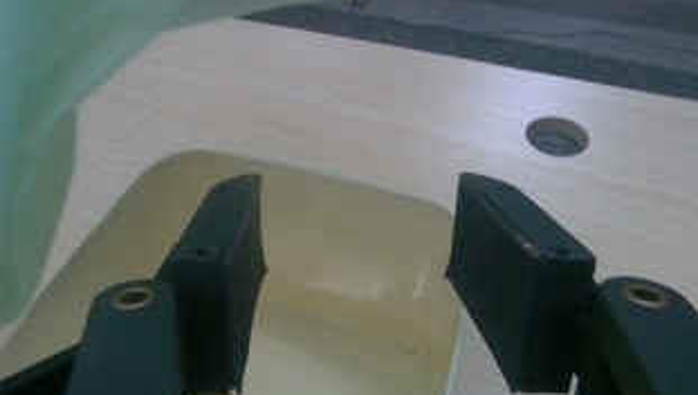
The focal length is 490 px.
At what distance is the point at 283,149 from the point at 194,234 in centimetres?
36.4

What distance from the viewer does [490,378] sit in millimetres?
300

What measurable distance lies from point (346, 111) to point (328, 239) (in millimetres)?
229

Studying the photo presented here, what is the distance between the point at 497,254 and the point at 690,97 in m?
1.65

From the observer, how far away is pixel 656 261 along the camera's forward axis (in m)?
0.34

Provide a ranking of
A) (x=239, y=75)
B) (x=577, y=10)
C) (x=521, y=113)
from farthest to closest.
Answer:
(x=577, y=10) → (x=239, y=75) → (x=521, y=113)

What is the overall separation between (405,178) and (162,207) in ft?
0.72

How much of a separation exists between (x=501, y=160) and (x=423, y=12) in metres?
1.57

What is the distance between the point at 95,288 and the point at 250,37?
0.42 metres

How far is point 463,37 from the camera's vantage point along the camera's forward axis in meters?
1.71

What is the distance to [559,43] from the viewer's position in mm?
1632

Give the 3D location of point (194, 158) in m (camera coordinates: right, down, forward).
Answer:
(-0.076, -0.019, 0.232)

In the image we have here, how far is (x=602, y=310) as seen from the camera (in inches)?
2.80

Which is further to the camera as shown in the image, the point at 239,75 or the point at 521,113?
the point at 239,75

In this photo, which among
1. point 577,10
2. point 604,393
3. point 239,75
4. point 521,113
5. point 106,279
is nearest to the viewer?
point 604,393

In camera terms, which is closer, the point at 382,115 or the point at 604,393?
the point at 604,393

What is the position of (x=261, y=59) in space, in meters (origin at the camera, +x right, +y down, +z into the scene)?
(-0.098, -0.154, 0.532)

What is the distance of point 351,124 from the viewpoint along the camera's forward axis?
0.45 m

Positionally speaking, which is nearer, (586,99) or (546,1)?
(586,99)

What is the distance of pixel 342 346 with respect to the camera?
1.035 feet

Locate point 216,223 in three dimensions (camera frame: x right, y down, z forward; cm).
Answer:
(-2.3, 0.4, 8.3)

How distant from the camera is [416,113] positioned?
457 millimetres

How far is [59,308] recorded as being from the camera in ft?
0.65
